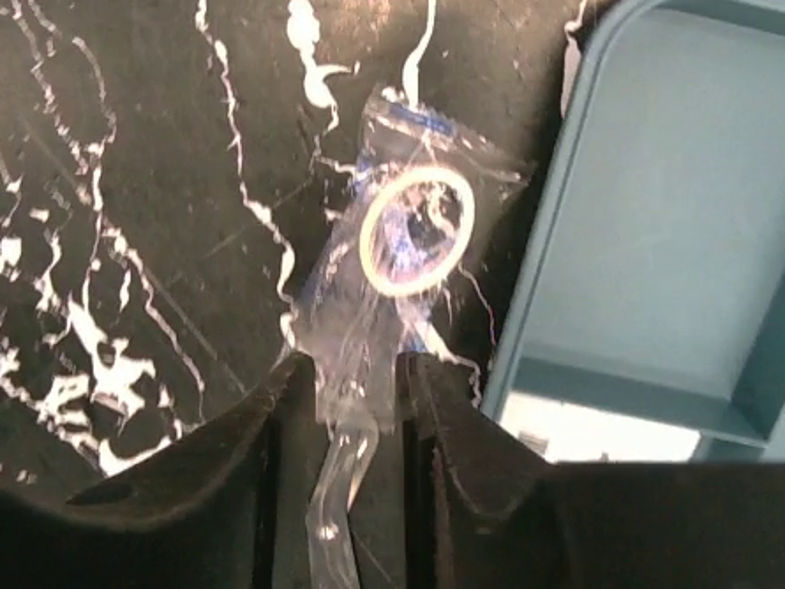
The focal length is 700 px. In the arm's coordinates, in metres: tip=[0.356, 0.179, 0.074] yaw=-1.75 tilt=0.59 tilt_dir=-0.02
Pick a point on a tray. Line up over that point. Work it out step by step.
Tray: at (736, 275)
Going straight down, the gripper lands at: (377, 292)
Gap right in the picture ≈ 0.103 m
Gap up in the picture ≈ 0.006 m
Picture right, in the arm's axes = (cos(yaw), sin(yaw)) = (cos(-1.75), sin(-1.75)) = (-0.178, -0.984)
Picture up, in the arm's axes = (-sin(yaw), cos(yaw)) = (0.984, -0.178)
Move = gap right × picture right + gap up × picture up = 0.103 × (-0.178, -0.984) + 0.006 × (0.984, -0.178) = (-0.012, -0.102) m
Target = tip + move = (0.356, 0.179) + (-0.012, -0.102) = (0.344, 0.077) m
Length of the move = √((-0.012)² + (-0.102)²) = 0.103 m
Lined up before the move (within 0.02 m)? 0.103 ≥ 0.02, so no
